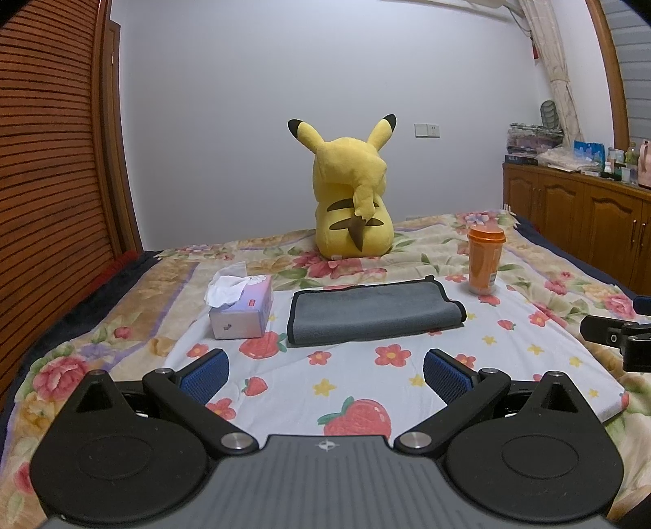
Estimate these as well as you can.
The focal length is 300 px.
Question: Depth estimate for point x=126, y=127, please. Answer in centimeters. Tell me briefly.
Answer: Close to 148.4 centimetres.

Question: Depth check: which is nearer the camera, point x=544, y=287 or point x=292, y=27? Tell me briefly.
Answer: Point x=544, y=287 is nearer the lens.

Question: Please tell me the depth of point x=293, y=353 as seen from the camera. Answer in centimeters. Tell me briefly.
Answer: 45.7 centimetres or so.

Question: From point x=553, y=175, how far is point x=221, y=342 (centimeters)? Tell me briefly.
Answer: About 179.1 centimetres.

Question: Is point x=221, y=342 at less than 100 centimetres from the camera? (Y/N)
Answer: Y.

